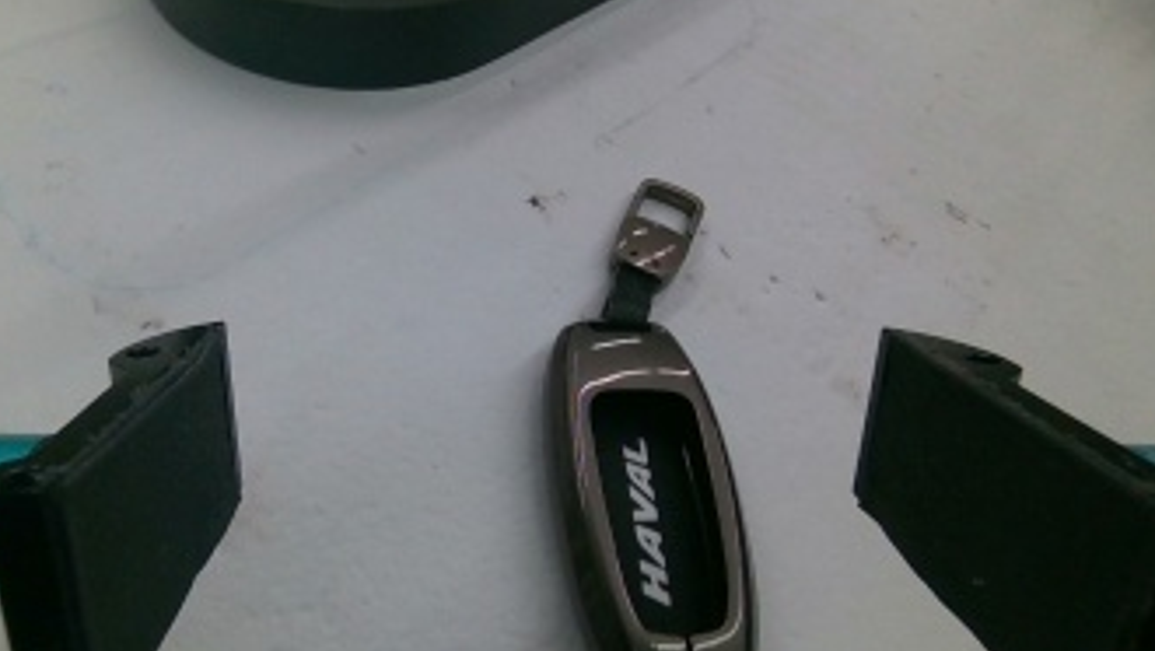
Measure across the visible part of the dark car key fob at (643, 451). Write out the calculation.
Real span ~ 3.8 cm
Opposite edges: (556, 463), (722, 441)
Apparent span = sqrt((722 - 556)**2 + (463 - 441)**2) = 167 px
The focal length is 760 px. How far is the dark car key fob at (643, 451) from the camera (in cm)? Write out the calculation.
Depth = focal length * real span / apparent span = 760 * 3.8 / 167 = 17.3 cm
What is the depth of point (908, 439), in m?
0.09
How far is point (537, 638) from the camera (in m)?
0.16
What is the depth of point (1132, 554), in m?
0.06
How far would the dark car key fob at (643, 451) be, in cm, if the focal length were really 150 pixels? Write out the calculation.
Depth = focal length * real span / apparent span = 150 * 3.8 / 167 = 3.4 cm
